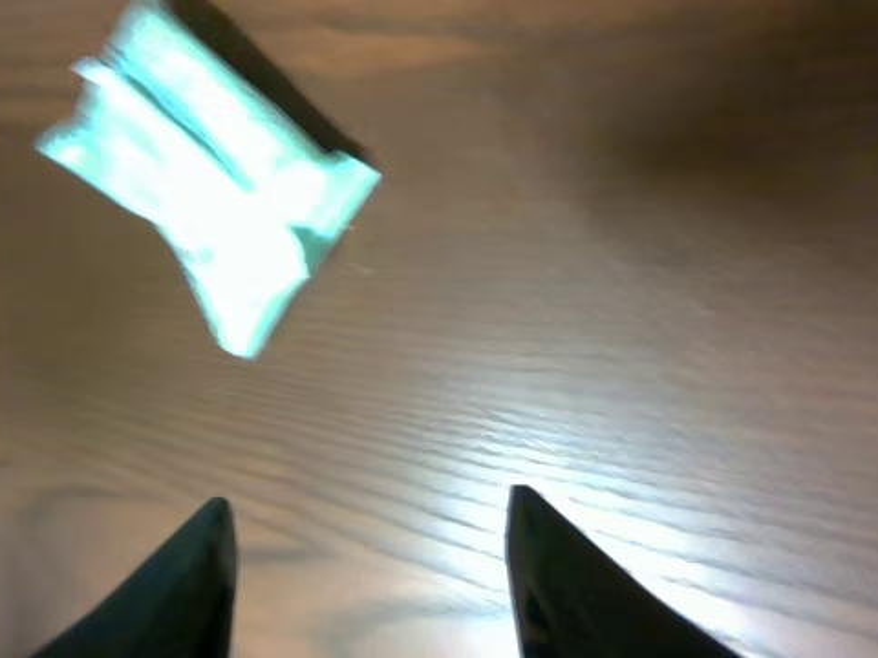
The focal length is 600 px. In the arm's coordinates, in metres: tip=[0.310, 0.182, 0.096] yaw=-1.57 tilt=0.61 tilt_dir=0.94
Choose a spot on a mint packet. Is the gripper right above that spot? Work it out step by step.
Mint packet: pixel (178, 139)
Going straight down, the gripper lands at: (528, 412)
Gap right in the image: about -0.122 m
Gap up in the image: about 0.092 m
Image right, in the arm's axes = (cos(yaw), sin(yaw)) = (cos(-1.57), sin(-1.57)) = (0.001, -1.000)
Image up, in the arm's axes = (-sin(yaw), cos(yaw)) = (1.000, 0.001)
Move = gap right * image right + gap up * image up = -0.122 * (0.001, -1.000) + 0.092 * (1.000, 0.001) = (0.092, 0.122) m
Target = tip + move = (0.310, 0.182) + (0.092, 0.122) = (0.402, 0.304) m
Length of the move = sqrt(0.092^2 + 0.122^2) = 0.153 m
Lined up (within 0.02 m)? 0.153 >= 0.02, so no
